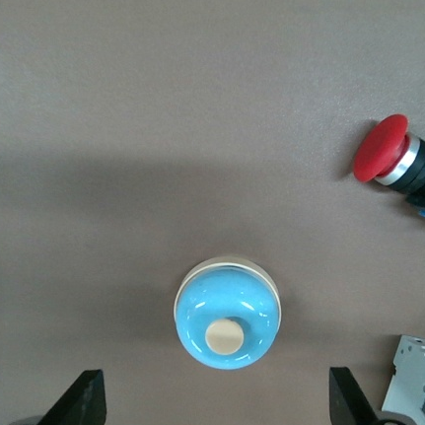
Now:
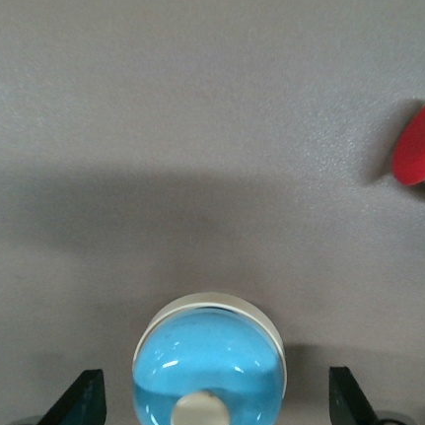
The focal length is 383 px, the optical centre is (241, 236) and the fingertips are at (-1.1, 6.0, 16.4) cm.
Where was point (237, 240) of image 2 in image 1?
[245, 218]
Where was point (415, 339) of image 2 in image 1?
[372, 289]
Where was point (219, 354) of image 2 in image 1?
[236, 296]
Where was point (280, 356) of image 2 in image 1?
[277, 300]
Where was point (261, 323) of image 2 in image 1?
[264, 277]
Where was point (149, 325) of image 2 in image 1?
[184, 280]
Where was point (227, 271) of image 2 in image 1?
[239, 241]
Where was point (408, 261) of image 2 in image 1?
[366, 234]
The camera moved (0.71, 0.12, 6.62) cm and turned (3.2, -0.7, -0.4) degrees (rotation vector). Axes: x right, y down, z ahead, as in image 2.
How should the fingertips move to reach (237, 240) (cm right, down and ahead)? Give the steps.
Match in image 1: (245, 218)
Lens distortion: small
Corrected for the turn = (245, 218) rotated by (-3.2, 0.7, 0.4) degrees = (250, 239)
Parallax in x = 250 - 237 = 13 px
Pixels from centre = 250 - 241 = 9 px
Depth = (focal length * move right - pixels from centre * move ahead) / parallax = (383 * 0.71 - 9 * 6.62) / 13 = (271.93 - 59.58) / 13 = 212.35 / 13 = 16.3 cm
Right of the camera = (x - centre x) * depth / focal length = (237 - 241) * 16.3 / 383 = -0.2 cm
Down from the camera = (y - centre y) * depth / focal length = (240 - 236) * 16.3 / 383 = 0.2 cm
Offset = (right, down, depth) - fingertips = (-0.2, 0.2, 16.3) - (-1.1, 6.0, 16.4) = (0.9, -5.8, -0.1) cm
Would closing now pinch that exact spot? no
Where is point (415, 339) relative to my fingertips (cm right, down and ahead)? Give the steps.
Match in image 1: (372, 289)
Lens distortion: small
Corrected for the turn = (372, 289) rotated by (-3.2, 0.7, 0.4) degrees = (378, 312)
Parallax in x = 378 - 415 = -37 px
Pixels from centre = 378 - 241 = 137 px
Depth = (focal length * move right - pixels from centre * move ahead) / parallax = (383 * 0.71 - 137 * 6.62) / (-37) = (271.93 - 906.94) / (-37) = -635.01 / (-37) = 17.2 cm
Right of the camera = (x - centre x) * depth / focal length = (415 - 241) * 17.2 / 383 = 7.8 cm
Down from the camera = (y - centre y) * depth / focal length = (339 - 236) * 17.2 / 383 = 4.6 cm
Offset = (right, down, depth) - fingertips = (7.8, 4.6, 17.2) - (-1.1, 6.0, 16.4) = (8.9, -1.4, 0.8) cm
Would closing now pinch that exact spot? no
